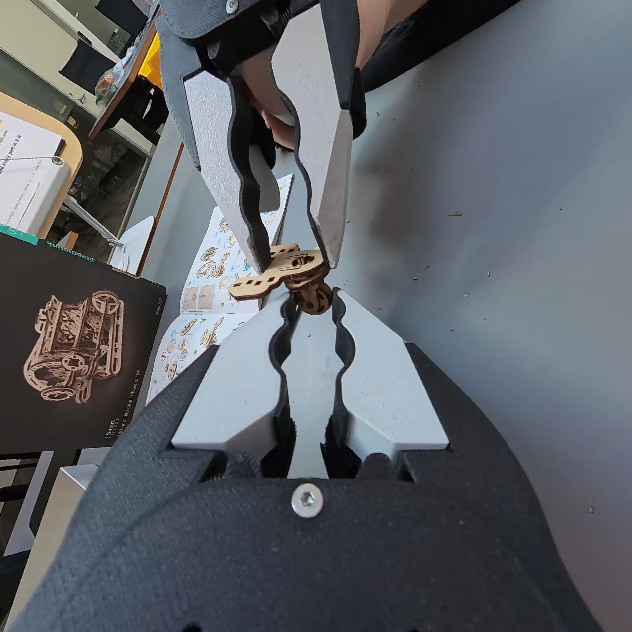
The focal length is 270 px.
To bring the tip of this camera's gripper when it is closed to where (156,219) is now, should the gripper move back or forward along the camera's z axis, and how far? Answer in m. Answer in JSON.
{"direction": "forward", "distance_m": 0.339}

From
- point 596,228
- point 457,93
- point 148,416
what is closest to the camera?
point 148,416

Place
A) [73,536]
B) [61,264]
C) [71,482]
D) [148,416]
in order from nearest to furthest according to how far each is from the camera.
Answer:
[73,536] → [148,416] → [61,264] → [71,482]

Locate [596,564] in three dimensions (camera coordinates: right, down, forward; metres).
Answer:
(0.098, 0.087, 0.093)

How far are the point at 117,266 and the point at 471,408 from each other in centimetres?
63.1

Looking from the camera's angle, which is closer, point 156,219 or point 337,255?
point 337,255

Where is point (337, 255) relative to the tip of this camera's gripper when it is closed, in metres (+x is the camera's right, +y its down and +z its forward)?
(0.011, -0.015, -0.024)

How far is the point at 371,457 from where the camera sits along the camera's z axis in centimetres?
6.0

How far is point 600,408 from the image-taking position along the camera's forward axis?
10.4cm

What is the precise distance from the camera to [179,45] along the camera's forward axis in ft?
0.415

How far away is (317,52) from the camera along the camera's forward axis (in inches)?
4.24

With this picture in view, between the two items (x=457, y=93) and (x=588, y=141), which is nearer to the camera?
(x=588, y=141)

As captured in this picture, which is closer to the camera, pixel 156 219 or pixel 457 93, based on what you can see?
pixel 457 93

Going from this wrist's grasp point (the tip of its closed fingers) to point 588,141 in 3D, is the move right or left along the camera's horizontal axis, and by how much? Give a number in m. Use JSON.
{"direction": "right", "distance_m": 0.138}

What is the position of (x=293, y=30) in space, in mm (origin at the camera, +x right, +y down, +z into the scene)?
(-9, -117, 109)

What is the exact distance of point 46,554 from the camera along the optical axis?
0.956ft

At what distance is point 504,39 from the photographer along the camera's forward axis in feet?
0.592

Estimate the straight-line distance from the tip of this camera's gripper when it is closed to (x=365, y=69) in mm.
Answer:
225

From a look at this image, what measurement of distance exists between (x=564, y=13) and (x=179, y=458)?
0.301m

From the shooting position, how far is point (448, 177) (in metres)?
0.173

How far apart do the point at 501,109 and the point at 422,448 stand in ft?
0.693

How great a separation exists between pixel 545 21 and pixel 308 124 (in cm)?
18.9

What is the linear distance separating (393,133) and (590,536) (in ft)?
0.844

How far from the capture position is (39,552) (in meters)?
0.288

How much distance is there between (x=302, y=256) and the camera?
0.455 feet

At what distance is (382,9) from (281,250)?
15.5cm

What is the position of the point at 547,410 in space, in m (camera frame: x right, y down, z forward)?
(0.098, 0.040, 0.112)
